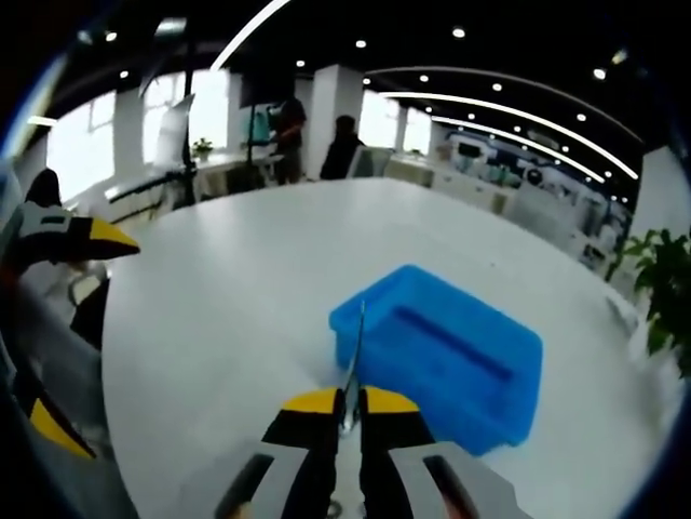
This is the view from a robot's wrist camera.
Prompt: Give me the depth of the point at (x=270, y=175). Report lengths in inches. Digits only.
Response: 84.6

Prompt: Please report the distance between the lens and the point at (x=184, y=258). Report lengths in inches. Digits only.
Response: 11.9

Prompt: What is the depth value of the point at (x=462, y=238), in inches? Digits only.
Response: 19.2

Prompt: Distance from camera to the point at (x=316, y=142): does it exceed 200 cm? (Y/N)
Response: Y

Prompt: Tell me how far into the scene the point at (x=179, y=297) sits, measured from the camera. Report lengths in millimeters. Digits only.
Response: 229

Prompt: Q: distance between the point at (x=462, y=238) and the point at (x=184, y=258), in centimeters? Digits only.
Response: 57.2

